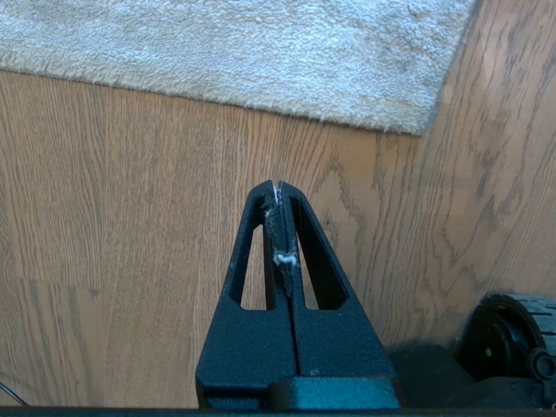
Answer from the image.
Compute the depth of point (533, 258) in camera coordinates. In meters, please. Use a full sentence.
Seen from the camera, point (533, 258) lies at a depth of 0.514 meters.

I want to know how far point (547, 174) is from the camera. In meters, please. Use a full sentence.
The camera is separated from point (547, 174) by 0.468 meters.

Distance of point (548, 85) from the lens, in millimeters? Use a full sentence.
The camera is separated from point (548, 85) by 427 millimeters.

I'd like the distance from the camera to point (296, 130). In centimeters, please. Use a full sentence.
The camera sees point (296, 130) at a depth of 43.5 centimeters.

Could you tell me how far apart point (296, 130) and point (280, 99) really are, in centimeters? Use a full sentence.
Point (296, 130) and point (280, 99) are 4.7 centimeters apart.

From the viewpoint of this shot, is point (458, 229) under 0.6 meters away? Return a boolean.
true

